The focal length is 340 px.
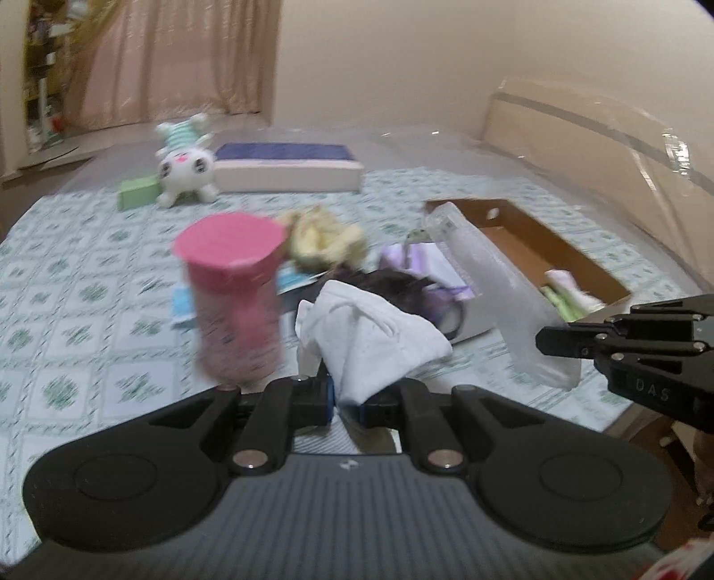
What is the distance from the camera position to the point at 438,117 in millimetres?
1593

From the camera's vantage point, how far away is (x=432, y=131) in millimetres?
1479

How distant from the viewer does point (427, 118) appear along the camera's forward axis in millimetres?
1579

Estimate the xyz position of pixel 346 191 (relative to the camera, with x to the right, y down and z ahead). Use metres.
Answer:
(-0.006, -0.203, 0.718)

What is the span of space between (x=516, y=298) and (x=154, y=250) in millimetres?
496

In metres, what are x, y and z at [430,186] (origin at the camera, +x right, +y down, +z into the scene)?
(0.210, -0.249, 0.816)

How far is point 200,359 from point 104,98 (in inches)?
87.30

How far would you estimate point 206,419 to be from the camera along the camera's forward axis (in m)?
0.071

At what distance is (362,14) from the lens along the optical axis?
116.6 cm

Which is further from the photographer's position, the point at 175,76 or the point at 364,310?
the point at 175,76

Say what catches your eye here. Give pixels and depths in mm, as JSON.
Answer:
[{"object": "pink-capped bottle", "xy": [237, 295], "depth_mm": 235}, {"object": "green-patterned bedspread", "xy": [67, 312], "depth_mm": 320}, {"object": "white cloth", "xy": [366, 339], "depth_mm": 118}, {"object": "white plush toy", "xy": [185, 167], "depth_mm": 565}, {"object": "blue-topped white box", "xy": [286, 167], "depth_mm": 671}, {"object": "green block", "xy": [139, 192], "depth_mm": 577}]

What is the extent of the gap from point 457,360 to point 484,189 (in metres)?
0.698

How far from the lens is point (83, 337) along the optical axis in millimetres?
296

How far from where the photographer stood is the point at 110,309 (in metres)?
0.342

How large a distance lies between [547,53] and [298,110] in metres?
1.366

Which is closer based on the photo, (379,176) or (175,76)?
(379,176)

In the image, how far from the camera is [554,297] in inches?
17.37

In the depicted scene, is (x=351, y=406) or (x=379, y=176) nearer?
(x=351, y=406)
